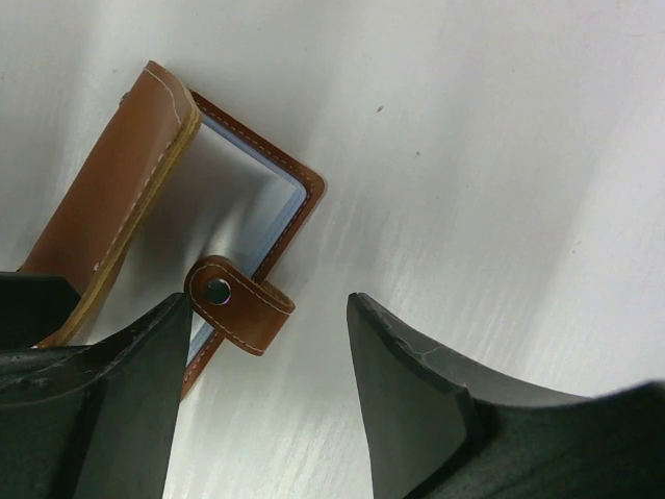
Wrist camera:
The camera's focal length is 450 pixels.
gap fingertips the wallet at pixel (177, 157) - 2.1 inches
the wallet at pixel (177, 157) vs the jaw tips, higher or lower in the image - higher
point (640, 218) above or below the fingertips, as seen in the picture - above
